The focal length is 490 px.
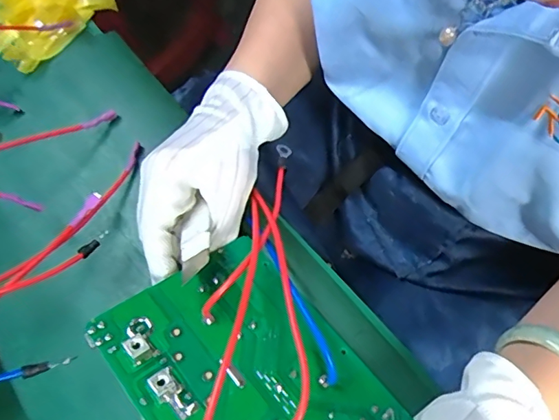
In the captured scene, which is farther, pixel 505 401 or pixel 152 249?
pixel 152 249

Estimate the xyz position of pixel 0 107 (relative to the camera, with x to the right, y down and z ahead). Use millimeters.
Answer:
(-227, -83, 405)

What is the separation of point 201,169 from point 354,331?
5.85 inches

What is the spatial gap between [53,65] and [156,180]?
20.5cm

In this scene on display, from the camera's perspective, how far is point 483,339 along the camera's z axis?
438 mm

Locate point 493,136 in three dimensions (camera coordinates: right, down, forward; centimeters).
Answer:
(12.7, -4.4, 28.3)

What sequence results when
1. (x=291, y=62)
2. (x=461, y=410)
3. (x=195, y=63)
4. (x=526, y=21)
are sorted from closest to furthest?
1. (x=526, y=21)
2. (x=461, y=410)
3. (x=291, y=62)
4. (x=195, y=63)

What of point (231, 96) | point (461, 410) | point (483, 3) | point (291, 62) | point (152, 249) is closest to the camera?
point (483, 3)

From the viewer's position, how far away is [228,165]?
316mm

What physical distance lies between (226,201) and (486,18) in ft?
0.593

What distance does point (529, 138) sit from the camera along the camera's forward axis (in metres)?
0.263

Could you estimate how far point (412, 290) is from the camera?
1.476ft

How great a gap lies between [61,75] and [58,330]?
21.0cm

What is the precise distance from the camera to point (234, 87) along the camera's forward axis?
0.346 metres

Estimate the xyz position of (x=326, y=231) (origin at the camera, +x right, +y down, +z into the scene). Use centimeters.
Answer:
(4.9, 2.2, 51.3)

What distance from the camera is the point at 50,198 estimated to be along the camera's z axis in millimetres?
387

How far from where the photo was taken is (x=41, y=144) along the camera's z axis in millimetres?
374

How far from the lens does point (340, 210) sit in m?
0.488

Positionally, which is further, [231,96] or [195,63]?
[195,63]

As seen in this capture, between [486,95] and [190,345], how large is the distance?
0.226 metres

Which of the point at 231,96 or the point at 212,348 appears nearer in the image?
the point at 212,348

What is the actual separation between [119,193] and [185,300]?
13.6 centimetres

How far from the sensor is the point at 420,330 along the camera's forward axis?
430 millimetres
